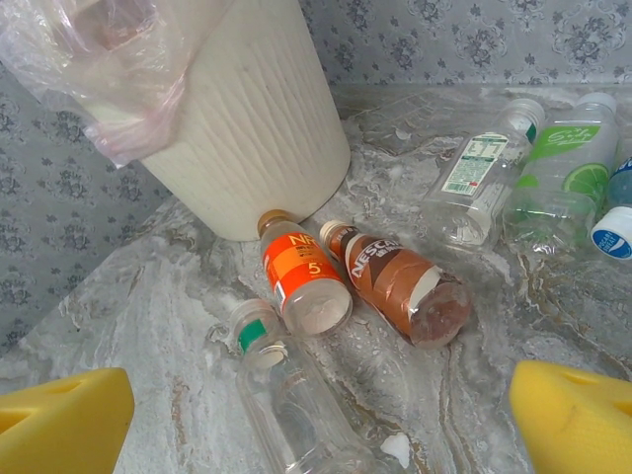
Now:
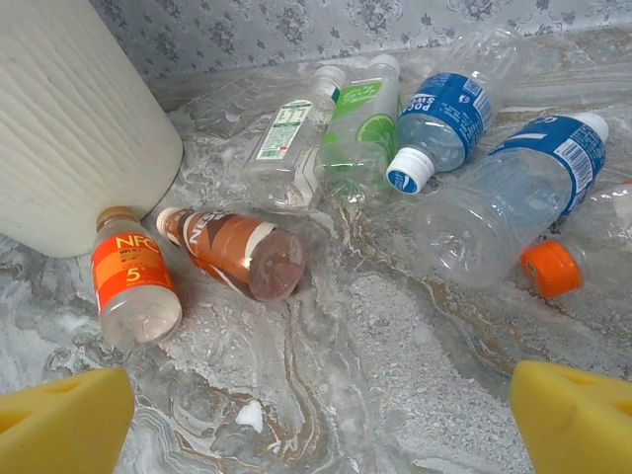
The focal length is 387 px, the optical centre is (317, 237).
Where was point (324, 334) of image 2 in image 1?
[487, 387]
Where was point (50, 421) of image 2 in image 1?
on the gripper
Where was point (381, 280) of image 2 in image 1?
[564, 346]
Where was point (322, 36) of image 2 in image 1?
[514, 61]
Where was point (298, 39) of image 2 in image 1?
[485, 61]
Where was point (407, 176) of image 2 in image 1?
[622, 240]
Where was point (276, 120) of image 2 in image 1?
[465, 152]
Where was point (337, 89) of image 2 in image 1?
[532, 125]
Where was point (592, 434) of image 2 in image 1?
on the gripper
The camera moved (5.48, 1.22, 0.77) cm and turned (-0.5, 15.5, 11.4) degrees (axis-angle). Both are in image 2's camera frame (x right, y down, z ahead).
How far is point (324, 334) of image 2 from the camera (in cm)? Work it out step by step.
Same point in image 1: (487, 387)
Lens distortion: small
Corrected for the turn = (487, 387) rotated by (0.5, -15.5, -11.4) degrees = (396, 347)
Parallax in x = 396 - 324 = 72 px
Pixels from centre = 396 - 317 = 79 px
Depth = (focal length · move right - pixels from centre · move ahead) / parallax = (387 · 5.48 - 79 · 0.77) / 72 = (2120.76 - 60.83) / 72 = 2059.93 / 72 = 28.6 cm
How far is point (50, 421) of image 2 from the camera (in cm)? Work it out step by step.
Same point in image 1: it moves with the camera, so can't triangulate
Estimated depth ≈ 6.7 cm
